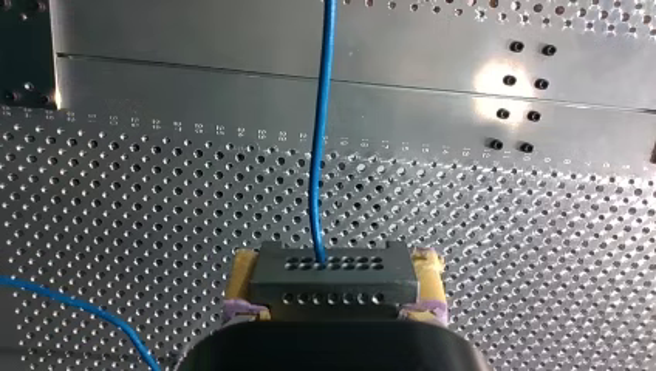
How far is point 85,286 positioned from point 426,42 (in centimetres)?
39.1

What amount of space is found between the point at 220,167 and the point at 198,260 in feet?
0.31

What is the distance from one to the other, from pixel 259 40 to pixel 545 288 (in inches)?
13.96

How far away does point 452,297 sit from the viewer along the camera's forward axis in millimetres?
457

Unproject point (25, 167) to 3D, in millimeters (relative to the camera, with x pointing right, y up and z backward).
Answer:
(-275, 28, -422)

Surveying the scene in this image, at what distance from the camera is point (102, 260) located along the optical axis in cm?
44.7

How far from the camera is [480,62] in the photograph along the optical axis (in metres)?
0.40

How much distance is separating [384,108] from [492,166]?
112 millimetres

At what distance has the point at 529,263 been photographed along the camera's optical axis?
45.1 cm

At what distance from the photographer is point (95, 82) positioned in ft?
1.31

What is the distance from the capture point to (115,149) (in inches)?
16.36

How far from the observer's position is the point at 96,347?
0.50 m

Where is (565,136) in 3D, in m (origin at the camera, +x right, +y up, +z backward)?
(0.210, 0.055, -0.417)

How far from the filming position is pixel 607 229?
1.461 feet

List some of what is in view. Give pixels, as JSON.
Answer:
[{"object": "blue cable", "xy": [317, 155]}, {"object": "dark grey connector block", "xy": [328, 291]}]
